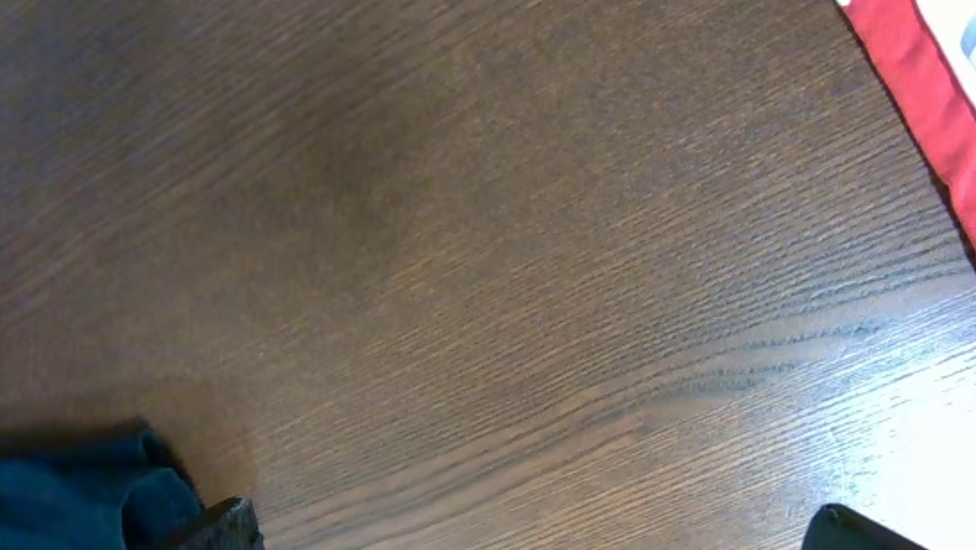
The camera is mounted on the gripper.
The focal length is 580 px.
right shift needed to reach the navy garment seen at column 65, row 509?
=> No
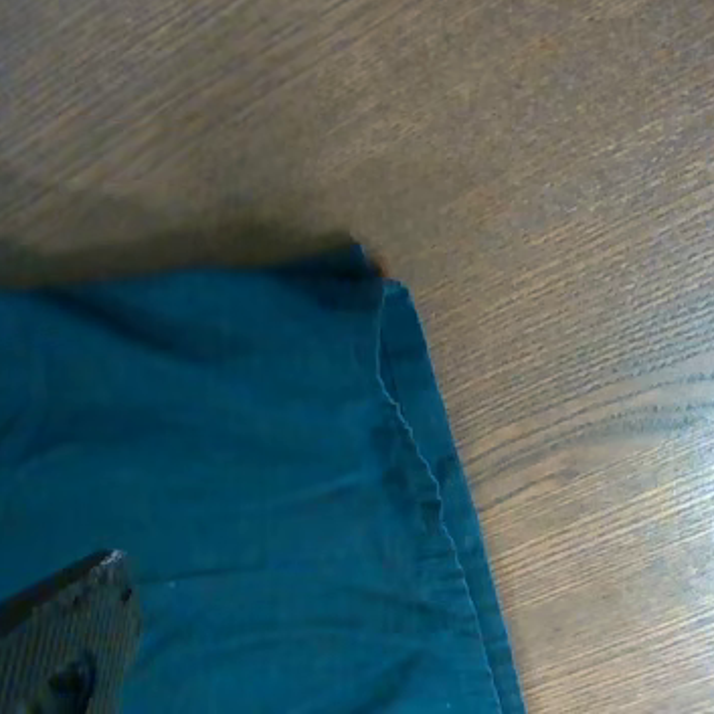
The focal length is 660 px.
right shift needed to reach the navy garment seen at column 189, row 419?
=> No
